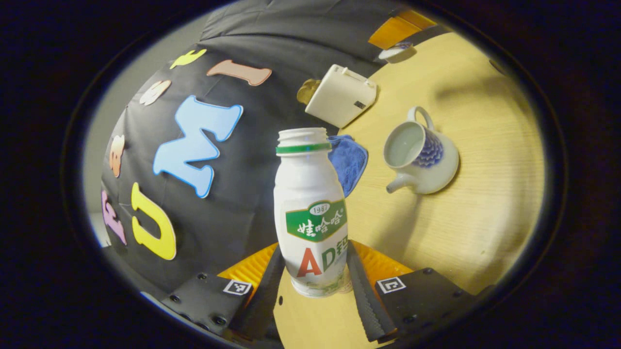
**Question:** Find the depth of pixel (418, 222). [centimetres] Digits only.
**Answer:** 17.0

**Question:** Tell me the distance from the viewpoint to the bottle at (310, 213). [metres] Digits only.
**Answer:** 0.086

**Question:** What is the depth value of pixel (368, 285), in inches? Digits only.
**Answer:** 2.4

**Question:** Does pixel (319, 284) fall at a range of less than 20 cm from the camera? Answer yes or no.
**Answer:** yes

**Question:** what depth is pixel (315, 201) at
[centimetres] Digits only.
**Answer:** 8.6

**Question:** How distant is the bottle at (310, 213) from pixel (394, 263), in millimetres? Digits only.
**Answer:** 75

